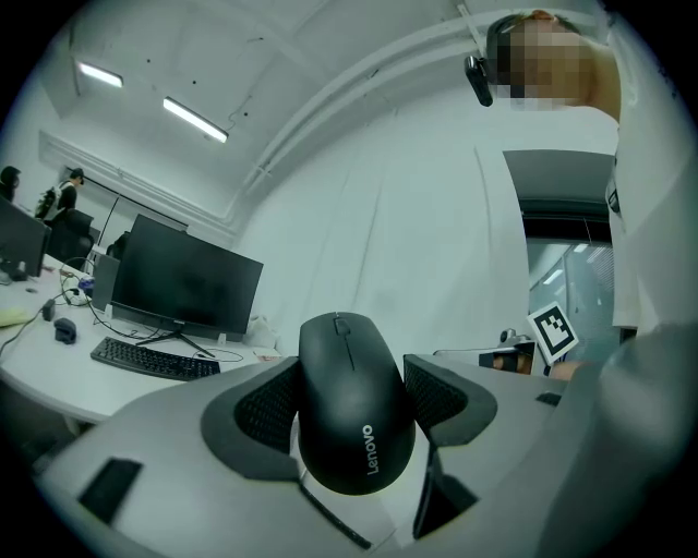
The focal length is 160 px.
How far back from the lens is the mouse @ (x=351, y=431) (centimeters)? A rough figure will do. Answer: 6 cm
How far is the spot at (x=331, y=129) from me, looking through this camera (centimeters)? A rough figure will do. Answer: 160 cm
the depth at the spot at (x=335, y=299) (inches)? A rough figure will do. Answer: 29 in
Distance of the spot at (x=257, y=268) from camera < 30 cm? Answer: No
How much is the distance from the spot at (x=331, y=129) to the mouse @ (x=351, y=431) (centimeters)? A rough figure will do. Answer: 247 cm
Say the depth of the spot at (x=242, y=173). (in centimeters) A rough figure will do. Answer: 243 cm
